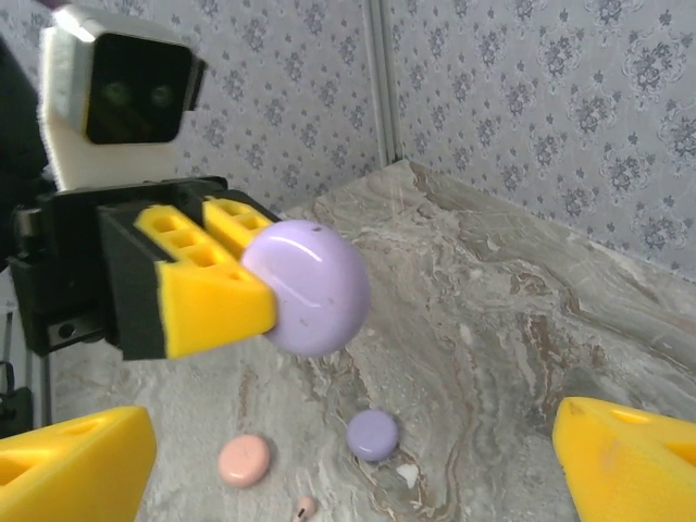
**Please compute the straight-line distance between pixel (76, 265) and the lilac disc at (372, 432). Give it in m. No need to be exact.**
0.31 m

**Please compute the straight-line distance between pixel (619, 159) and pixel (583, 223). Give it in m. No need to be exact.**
0.11 m

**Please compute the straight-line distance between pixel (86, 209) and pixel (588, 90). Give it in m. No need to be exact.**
0.59 m

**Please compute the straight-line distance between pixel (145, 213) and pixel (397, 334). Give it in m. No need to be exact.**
0.40 m

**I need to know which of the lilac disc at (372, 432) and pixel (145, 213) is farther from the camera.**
the lilac disc at (372, 432)

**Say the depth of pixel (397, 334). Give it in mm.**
518 mm

